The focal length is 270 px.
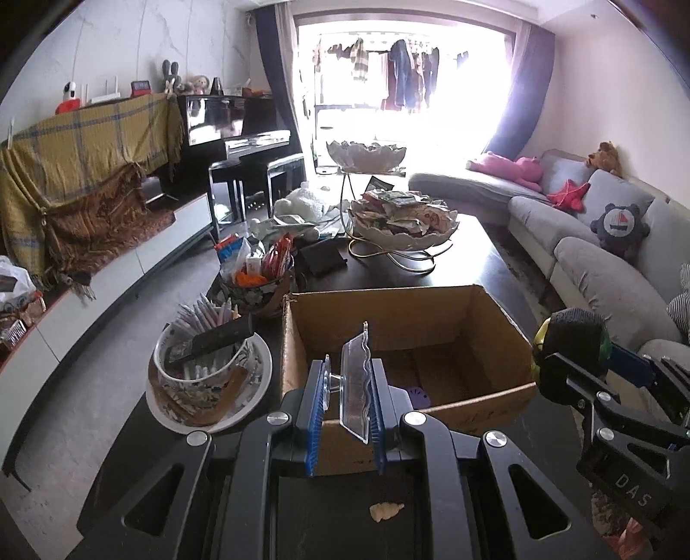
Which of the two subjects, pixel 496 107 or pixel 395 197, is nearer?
pixel 395 197

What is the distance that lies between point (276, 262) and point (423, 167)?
1839 mm

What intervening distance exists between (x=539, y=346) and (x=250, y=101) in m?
2.844

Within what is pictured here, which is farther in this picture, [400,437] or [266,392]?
[266,392]

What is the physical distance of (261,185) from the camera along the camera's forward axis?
6.255ft

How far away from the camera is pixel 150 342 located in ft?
3.147

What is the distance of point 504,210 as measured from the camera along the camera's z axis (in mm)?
1569

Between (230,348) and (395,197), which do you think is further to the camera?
(395,197)

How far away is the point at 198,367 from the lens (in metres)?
0.302

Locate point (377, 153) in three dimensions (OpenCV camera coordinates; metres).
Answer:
(0.068, -0.311, 0.500)

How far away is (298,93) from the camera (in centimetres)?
211.1

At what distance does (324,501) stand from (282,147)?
2.675 m

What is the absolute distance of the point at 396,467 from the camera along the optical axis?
6.4cm

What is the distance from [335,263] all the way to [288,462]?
0.584 m

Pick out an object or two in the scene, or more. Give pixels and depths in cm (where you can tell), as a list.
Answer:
- purple disc (417, 396)
- plate (259, 381): 35.0 cm
- two-tier white fruit stand (403, 228): 55.3 cm
- open cardboard box (453, 400)
- dark table (482, 262): 66.3 cm

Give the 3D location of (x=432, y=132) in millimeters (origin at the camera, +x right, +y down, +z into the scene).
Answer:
(1121, -2150, 2785)

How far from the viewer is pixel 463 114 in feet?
7.936

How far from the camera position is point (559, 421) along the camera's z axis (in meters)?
0.278
